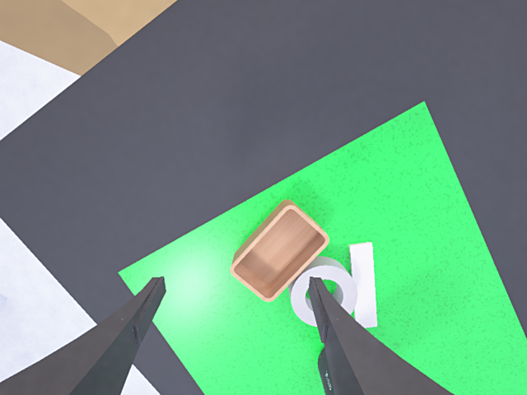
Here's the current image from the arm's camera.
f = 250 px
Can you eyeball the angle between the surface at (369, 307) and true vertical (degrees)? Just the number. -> 90
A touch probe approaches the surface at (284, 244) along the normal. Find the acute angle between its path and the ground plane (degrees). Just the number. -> 90
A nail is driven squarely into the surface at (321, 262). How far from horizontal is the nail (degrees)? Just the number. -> 1
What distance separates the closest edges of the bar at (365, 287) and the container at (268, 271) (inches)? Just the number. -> 1
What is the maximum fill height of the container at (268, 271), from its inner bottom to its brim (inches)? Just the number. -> 1
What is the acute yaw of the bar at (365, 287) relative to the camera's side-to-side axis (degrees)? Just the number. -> 83
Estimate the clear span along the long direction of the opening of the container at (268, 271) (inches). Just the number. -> 3
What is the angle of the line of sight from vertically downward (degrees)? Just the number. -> 10
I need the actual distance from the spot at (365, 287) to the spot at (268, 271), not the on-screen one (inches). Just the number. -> 3
